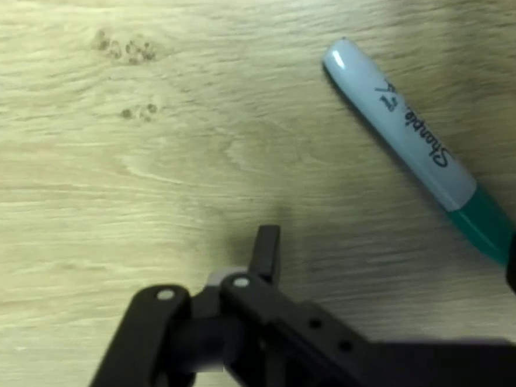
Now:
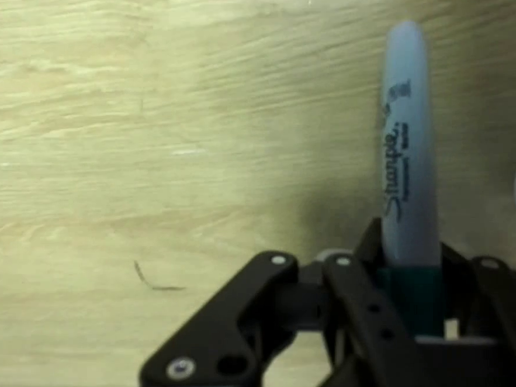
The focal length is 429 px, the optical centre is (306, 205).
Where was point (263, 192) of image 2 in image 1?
hidden
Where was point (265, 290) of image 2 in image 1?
on the gripper
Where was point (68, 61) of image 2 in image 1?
[111, 261]
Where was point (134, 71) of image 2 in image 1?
[179, 271]
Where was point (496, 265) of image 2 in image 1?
on the gripper
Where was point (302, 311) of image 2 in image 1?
on the gripper
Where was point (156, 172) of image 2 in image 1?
hidden
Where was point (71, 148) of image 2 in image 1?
[99, 335]
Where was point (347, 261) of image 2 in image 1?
on the gripper
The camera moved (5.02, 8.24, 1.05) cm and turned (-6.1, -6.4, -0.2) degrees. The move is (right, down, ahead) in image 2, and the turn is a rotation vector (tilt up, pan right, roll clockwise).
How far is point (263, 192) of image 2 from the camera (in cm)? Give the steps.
Match in image 1: hidden, so can't triangulate
Estimated depth: about 26.1 cm
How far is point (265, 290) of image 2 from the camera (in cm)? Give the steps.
Match in image 1: it moves with the camera, so can't triangulate
Estimated depth: about 11.1 cm
